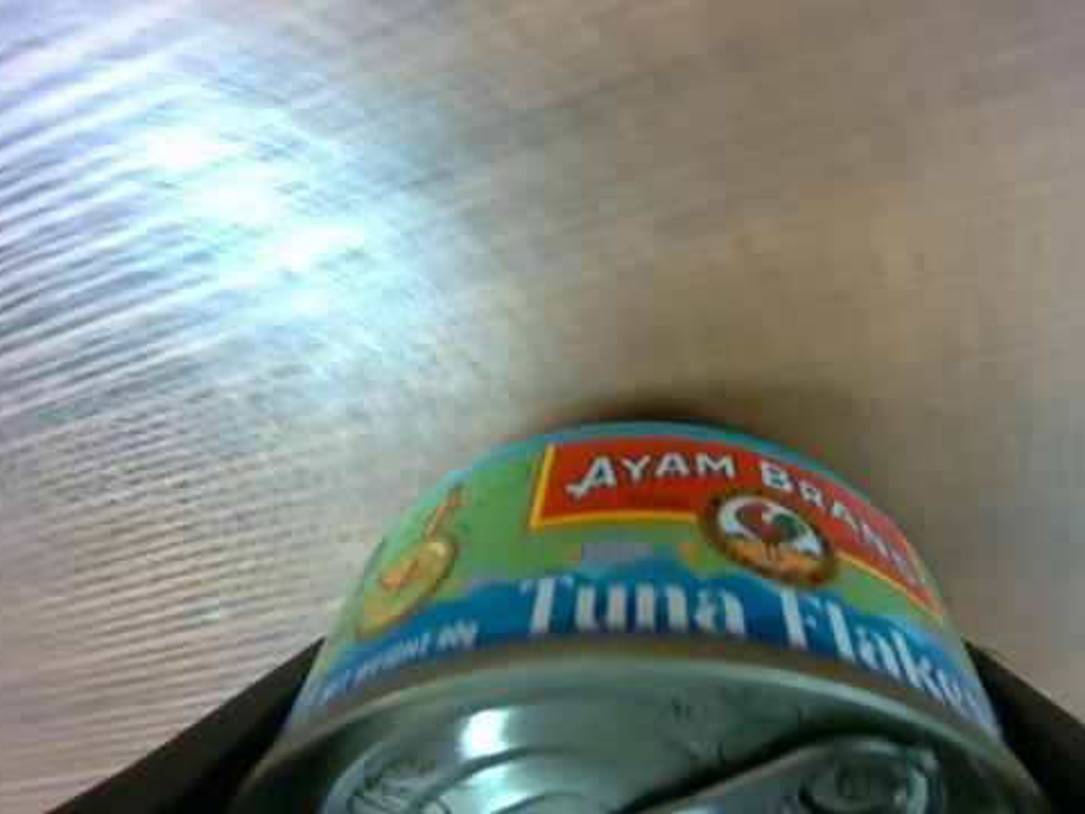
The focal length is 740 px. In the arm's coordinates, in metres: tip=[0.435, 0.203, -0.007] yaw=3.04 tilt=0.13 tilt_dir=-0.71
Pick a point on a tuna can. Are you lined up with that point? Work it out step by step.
Tuna can: pixel (645, 634)
Spot straight below the gripper: (650, 644)
Offset right in the image ≈ 0.004 m
Offset up in the image ≈ 0.029 m
Image right, in the arm's axes = (cos(yaw), sin(yaw)) = (cos(3.04), sin(3.04)) = (-0.995, 0.101)
Image up, in the arm's axes = (-sin(yaw), cos(yaw)) = (-0.101, -0.995)
Move = offset right × image right + offset up × image up = 0.004 × (-0.995, 0.101) + 0.029 × (-0.101, -0.995) = (-0.007, -0.028) m
Target = tip + move = (0.435, 0.203) + (-0.007, -0.028) = (0.428, 0.175) m
Distance to move = √((-0.007)² + (-0.028)²) = 0.029 m
Lined up (within 0.02 m)? 0.029 ≥ 0.02, so no
